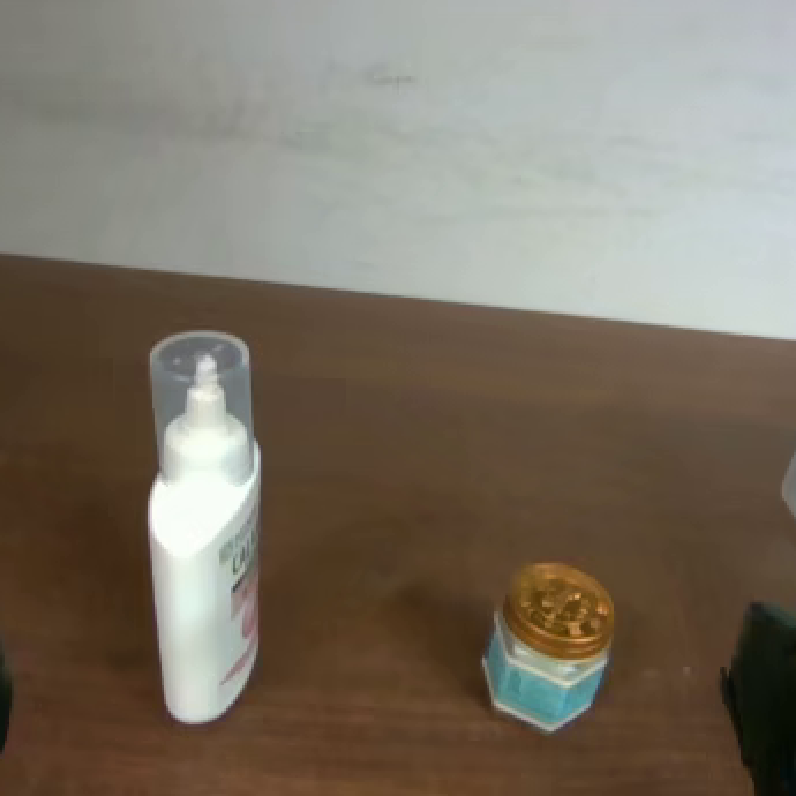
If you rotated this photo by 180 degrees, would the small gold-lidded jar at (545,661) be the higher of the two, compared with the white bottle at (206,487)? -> yes
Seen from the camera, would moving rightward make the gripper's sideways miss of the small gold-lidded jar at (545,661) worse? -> no
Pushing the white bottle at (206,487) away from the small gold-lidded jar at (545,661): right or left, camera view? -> left
